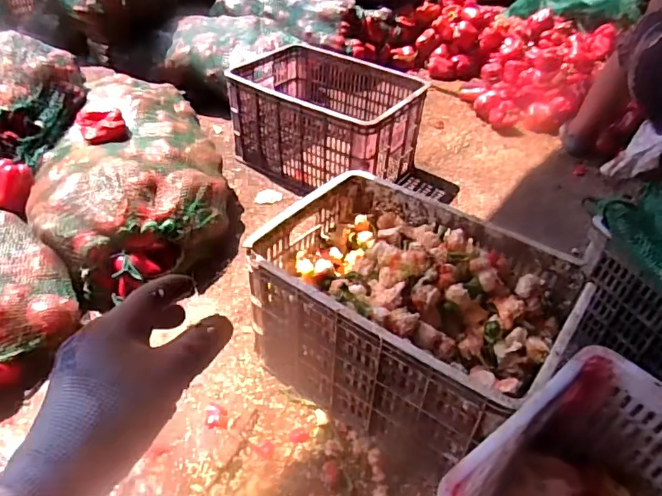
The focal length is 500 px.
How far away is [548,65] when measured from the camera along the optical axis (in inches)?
85.71

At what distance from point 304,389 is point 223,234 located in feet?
1.622

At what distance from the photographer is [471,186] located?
1.665 m

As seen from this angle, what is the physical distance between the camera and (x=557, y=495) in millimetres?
695

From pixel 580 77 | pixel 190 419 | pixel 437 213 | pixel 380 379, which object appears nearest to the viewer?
pixel 380 379

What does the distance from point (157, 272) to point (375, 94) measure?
3.125 feet

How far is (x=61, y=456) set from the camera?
0.745 ft

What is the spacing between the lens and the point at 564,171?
1604mm

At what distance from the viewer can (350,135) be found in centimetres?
132.7

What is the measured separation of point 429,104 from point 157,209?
1.362m

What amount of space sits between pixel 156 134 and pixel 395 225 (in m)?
0.734

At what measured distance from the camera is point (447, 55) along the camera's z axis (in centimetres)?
236.8

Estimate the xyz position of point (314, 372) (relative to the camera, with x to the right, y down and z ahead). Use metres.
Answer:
(-0.031, 0.231, 0.919)

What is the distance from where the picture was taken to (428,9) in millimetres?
2414

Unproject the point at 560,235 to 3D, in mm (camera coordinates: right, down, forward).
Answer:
(658, -35, 1429)

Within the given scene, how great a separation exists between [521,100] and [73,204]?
5.563 feet

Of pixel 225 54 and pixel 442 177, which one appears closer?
pixel 442 177

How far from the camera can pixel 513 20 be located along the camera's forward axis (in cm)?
234.5

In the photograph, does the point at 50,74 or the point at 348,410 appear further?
the point at 50,74

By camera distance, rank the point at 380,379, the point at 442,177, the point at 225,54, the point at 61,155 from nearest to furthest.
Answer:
the point at 380,379 < the point at 61,155 < the point at 442,177 < the point at 225,54

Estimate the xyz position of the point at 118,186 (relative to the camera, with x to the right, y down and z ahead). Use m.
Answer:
(-0.471, -0.136, 1.113)

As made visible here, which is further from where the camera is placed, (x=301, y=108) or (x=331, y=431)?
(x=301, y=108)

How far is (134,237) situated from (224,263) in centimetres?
23.2
